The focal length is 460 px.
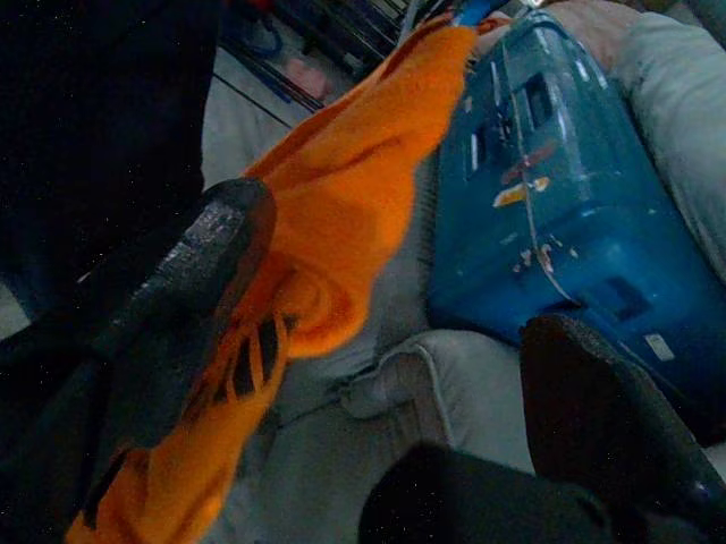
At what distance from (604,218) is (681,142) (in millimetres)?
222

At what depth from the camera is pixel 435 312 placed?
54.3 centimetres

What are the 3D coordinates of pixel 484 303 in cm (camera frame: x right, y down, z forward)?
(12.4, 3.8, 47.0)

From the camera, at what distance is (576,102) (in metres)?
0.502

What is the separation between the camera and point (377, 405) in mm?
502

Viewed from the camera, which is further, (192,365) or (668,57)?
(668,57)

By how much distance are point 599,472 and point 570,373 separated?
0.057 ft

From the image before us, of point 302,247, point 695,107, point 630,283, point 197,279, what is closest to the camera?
point 197,279

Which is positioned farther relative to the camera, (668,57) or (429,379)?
(668,57)

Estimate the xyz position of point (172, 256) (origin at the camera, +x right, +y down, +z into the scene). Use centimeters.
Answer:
(-2.6, -0.1, 6.3)

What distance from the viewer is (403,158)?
0.396 feet

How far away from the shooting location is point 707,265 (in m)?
0.432

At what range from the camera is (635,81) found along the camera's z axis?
0.673m

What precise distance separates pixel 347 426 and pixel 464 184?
0.339 metres

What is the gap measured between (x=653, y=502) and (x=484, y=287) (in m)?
0.426

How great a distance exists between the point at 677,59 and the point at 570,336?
72.6cm

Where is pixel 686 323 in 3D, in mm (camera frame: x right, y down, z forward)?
(270, 48, 382)

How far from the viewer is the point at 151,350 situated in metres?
0.061

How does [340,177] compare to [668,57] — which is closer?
[340,177]

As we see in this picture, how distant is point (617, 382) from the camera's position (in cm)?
7.2

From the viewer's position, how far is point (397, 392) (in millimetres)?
483

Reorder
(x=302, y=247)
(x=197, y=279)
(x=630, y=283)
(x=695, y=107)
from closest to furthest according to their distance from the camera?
(x=197, y=279), (x=302, y=247), (x=630, y=283), (x=695, y=107)
